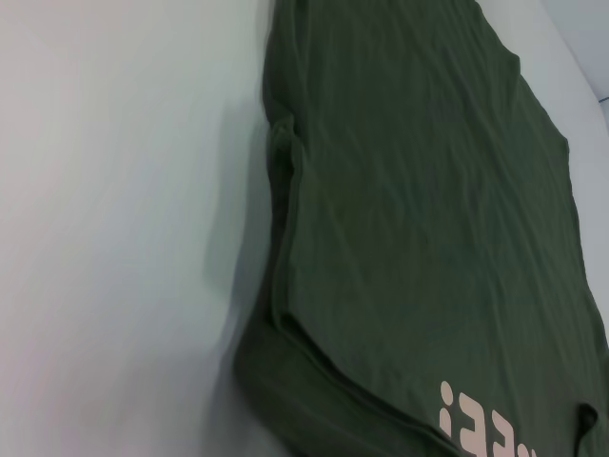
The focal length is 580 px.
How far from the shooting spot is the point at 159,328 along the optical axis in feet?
0.64

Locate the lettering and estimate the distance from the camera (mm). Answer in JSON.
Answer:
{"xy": [480, 428], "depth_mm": 351}

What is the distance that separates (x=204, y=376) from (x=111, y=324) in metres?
0.04

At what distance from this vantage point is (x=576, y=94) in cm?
98.9

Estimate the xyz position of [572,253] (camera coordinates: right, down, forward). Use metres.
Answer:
(0.302, 0.023, 0.644)

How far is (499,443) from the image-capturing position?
0.36 metres

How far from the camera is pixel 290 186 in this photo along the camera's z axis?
25.6cm

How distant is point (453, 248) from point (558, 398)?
0.17 meters

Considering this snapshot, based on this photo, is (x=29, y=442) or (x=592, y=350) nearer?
(x=29, y=442)

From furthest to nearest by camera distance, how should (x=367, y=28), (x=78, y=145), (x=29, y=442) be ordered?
(x=367, y=28) > (x=78, y=145) > (x=29, y=442)

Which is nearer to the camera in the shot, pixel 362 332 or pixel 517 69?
pixel 362 332

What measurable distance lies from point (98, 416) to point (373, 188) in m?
0.21

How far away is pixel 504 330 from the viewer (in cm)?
42.6

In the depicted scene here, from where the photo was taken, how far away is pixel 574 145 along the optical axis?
2.775ft

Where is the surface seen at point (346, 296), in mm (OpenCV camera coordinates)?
(22, 29, 262)

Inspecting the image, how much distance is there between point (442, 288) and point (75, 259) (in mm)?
248

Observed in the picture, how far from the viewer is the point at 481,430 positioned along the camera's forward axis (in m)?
0.35

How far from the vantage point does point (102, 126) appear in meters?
0.20
